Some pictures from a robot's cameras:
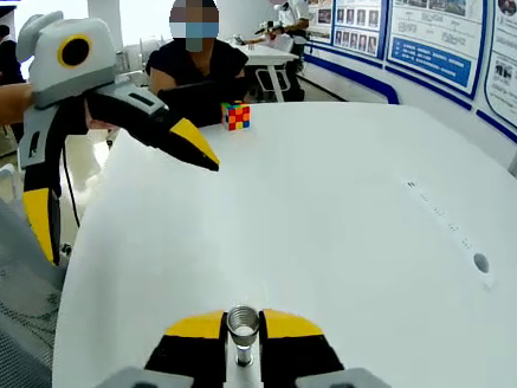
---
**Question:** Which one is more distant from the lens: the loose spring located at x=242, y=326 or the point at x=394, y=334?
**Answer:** My answer is the point at x=394, y=334.

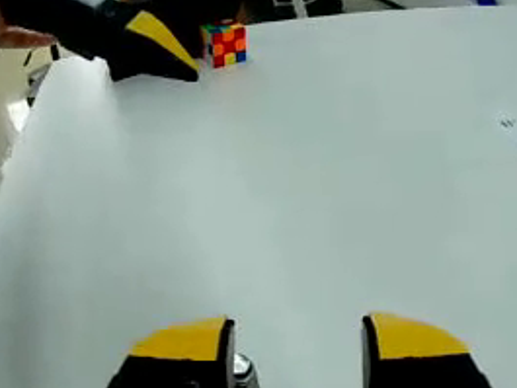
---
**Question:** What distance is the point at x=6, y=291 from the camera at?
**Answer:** 0.293 m.

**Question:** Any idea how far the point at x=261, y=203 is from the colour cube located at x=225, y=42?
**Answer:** approx 0.324 m

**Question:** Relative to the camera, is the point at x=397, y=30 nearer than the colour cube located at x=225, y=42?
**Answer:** No.

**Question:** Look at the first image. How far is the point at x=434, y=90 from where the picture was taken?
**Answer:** 1.754 m.

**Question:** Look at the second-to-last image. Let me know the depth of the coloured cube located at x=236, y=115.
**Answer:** I'd say 0.566 m.

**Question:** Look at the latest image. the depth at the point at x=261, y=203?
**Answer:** 0.365 m.

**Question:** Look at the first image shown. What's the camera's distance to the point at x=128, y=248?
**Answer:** That's 0.293 m.

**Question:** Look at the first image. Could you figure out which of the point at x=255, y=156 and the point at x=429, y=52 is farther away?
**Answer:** I think the point at x=429, y=52.

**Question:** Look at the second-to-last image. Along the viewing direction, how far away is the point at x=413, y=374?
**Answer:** Estimated at 0.167 m.

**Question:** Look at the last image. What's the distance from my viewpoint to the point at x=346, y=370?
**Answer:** Maybe 0.239 m.

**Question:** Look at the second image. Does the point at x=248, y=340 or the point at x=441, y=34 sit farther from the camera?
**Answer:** My answer is the point at x=441, y=34.

